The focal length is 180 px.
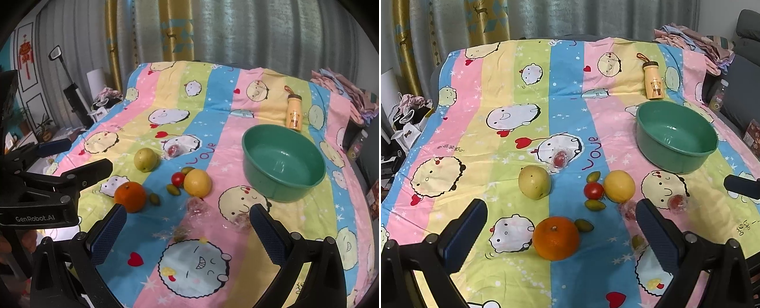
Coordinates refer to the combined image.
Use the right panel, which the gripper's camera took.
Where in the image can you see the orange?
(556,237)

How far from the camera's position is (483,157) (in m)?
0.373

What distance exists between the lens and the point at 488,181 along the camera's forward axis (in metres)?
0.325

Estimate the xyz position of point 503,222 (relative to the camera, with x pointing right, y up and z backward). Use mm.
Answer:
(-110, -114, -263)

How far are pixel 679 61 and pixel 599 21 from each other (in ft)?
1.861

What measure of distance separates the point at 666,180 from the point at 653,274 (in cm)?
19.0

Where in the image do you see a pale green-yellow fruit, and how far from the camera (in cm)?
(534, 182), 27.6 cm

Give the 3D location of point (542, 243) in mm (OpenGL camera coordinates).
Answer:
(-35, -115, -204)

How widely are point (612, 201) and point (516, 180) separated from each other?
0.603ft

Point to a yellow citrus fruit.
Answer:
(618,185)

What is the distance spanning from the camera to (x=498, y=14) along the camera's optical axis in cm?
68.4

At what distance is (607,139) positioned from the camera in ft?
1.372

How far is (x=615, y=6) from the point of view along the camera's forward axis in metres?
0.774

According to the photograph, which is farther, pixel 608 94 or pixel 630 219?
pixel 608 94

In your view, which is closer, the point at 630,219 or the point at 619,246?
the point at 619,246

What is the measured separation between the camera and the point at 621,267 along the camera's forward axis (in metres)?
0.204

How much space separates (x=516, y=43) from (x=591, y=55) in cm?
27.7

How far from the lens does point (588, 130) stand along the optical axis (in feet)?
1.461

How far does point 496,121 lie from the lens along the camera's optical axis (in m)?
0.481

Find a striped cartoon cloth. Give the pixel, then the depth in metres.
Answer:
[517,82], 0.563 metres

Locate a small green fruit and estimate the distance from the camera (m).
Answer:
(583, 225), 0.252 m

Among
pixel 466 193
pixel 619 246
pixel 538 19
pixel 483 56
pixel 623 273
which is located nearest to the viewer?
pixel 623 273

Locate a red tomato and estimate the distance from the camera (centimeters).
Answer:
[593,189], 29.0 centimeters
